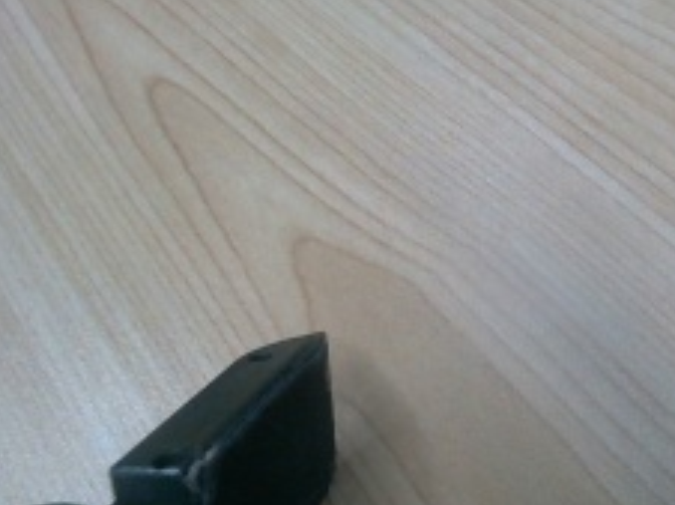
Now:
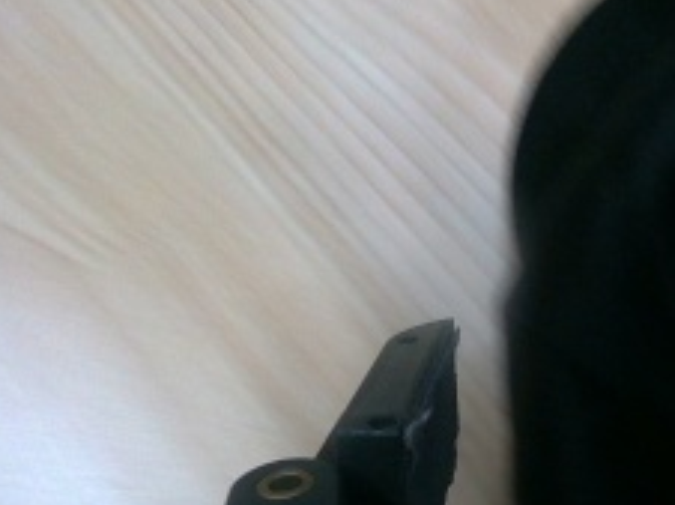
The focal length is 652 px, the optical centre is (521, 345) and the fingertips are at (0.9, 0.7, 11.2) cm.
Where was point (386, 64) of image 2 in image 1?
out of view
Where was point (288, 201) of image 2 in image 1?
[642, 194]
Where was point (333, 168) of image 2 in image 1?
out of view
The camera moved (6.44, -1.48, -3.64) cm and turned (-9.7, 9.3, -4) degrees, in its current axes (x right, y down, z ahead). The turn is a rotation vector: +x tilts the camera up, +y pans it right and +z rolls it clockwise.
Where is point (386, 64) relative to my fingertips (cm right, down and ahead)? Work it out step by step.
In image 1: out of view, so can't triangulate
Estimated depth ≈ 17.8 cm
Right of the camera = (x - centre x) * depth / focal length = (386 - 521) * 17.8 / 652 = -3.7 cm
Down from the camera = (y - centre y) * depth / focal length = (64 - 345) * 17.8 / 652 = -7.7 cm
Offset = (right, down, depth) - fingertips = (-3.7, -7.7, 17.8) - (0.9, 0.7, 11.2) = (-4.6, -8.4, 6.6) cm
Would the fingertips close on that exact spot? no
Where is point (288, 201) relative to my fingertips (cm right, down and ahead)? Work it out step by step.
In image 1: (642, 194)
Lens distortion: small
With the camera's turn undone = (642, 194) rotated by (9.7, -9.3, 4) degrees = (553, 81)
Shift in x = 553 - 288 = 265 px
Pixels from centre = 553 - 521 = 32 px
Depth = (focal length * move right - pixels from centre * move ahead) / shift = (652 * 6.44 - 32 * (-3.64)) / 265 = (4198.88 - (-116.48)) / 265 = 4315.36 / 265 = 16.3 cm
Right of the camera = (x - centre x) * depth / focal length = (288 - 521) * 16.3 / 652 = -5.8 cm
Down from the camera = (y - centre y) * depth / focal length = (201 - 345) * 16.3 / 652 = -3.6 cm
Offset = (right, down, depth) - fingertips = (-5.8, -3.6, 16.3) - (0.9, 0.7, 11.2) = (-6.7, -4.3, 5.1) cm
Would the fingertips close on that exact spot? no
